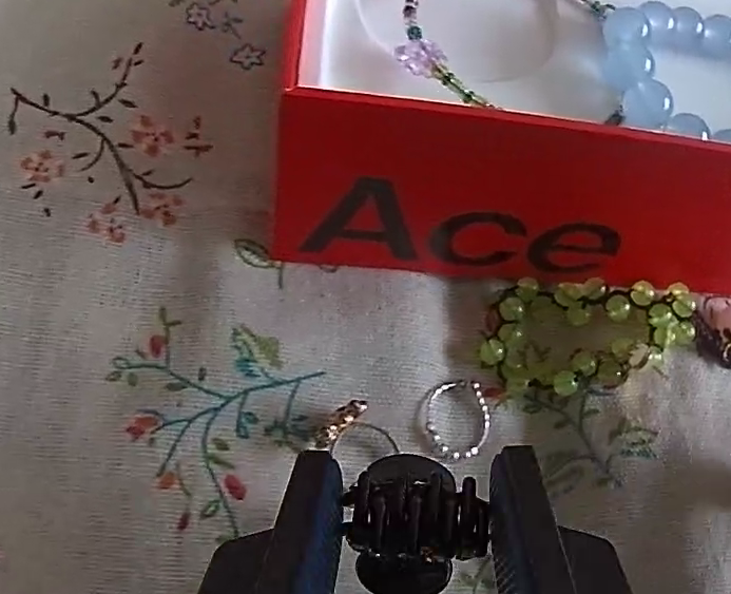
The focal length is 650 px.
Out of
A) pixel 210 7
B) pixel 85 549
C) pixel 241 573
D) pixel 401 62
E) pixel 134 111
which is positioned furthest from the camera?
pixel 210 7

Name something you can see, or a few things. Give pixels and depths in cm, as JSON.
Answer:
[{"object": "red cardboard box", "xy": [569, 205], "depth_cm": 15.9}]

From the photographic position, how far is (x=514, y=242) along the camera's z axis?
6.80 inches

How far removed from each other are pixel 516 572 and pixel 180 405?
9.2 centimetres

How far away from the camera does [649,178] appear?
0.149 m

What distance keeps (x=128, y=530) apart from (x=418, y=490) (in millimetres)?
68

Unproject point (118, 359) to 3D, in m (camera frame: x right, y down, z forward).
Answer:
(-0.054, 0.014, 0.164)

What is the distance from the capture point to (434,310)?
0.184m

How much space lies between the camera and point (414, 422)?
0.559 ft

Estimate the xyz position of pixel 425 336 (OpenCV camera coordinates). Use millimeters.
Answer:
(14, 9, 181)

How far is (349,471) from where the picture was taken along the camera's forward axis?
162mm

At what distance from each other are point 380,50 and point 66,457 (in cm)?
11.1

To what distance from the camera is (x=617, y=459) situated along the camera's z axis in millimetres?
167

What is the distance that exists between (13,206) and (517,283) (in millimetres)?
124

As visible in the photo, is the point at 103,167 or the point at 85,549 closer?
the point at 85,549

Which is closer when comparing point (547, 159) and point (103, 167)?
point (547, 159)

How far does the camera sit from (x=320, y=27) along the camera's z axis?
163 millimetres

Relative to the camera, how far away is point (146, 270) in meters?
0.174
